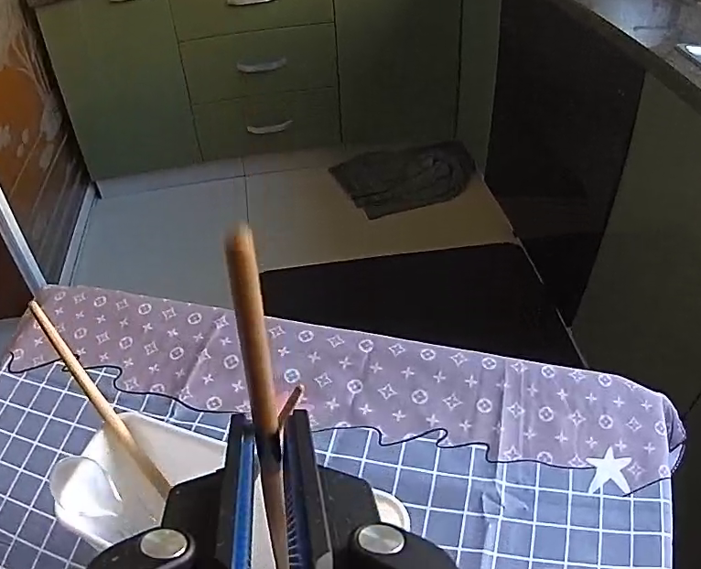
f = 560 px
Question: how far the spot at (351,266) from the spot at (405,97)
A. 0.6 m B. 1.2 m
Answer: A. 0.6 m

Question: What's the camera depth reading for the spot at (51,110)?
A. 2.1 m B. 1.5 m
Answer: B. 1.5 m

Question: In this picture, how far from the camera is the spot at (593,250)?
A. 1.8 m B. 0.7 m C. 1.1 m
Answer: C. 1.1 m

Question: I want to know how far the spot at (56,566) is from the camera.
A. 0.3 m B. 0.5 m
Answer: A. 0.3 m

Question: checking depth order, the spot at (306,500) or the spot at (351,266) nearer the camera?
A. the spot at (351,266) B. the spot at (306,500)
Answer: B. the spot at (306,500)

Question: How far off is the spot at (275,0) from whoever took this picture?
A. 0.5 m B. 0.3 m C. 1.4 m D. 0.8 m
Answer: C. 1.4 m

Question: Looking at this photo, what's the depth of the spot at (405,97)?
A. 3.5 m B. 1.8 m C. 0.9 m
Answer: B. 1.8 m

